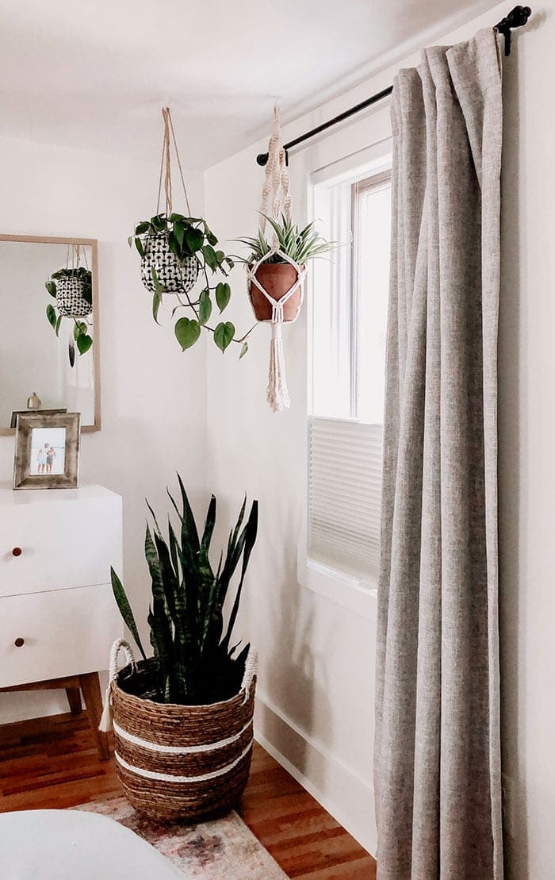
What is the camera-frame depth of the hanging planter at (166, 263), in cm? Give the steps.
Edges: (165, 233), (165, 294)
Real span across the view ≈ 19.8 cm
Apparent span = 294 − 233 = 61 px
Focal length ≈ 810 px
Depth = focal length × real span / apparent span = 810 × 19.8 / 61 = 262.9 cm
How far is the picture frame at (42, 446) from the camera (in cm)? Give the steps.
Edges: (46, 412), (46, 489)
Real span across the view ≈ 29.1 cm
Apparent span = 489 − 412 = 77 px
Depth = focal length × real span / apparent span = 810 × 29.1 / 77 = 306.1 cm
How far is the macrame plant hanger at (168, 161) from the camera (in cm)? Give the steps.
Edges: (168, 107), (168, 217)
Real span across the view ≈ 39.5 cm
Apparent span = 217 − 107 = 110 px
Depth = focal length × real span / apparent span = 810 × 39.5 / 110 = 290.9 cm
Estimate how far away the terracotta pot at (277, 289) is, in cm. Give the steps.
Edges: (268, 263), (268, 322)
Real span across the view ≈ 17.7 cm
Apparent span = 322 − 263 = 59 px
Depth = focal length × real span / apparent span = 810 × 17.7 / 59 = 243.0 cm
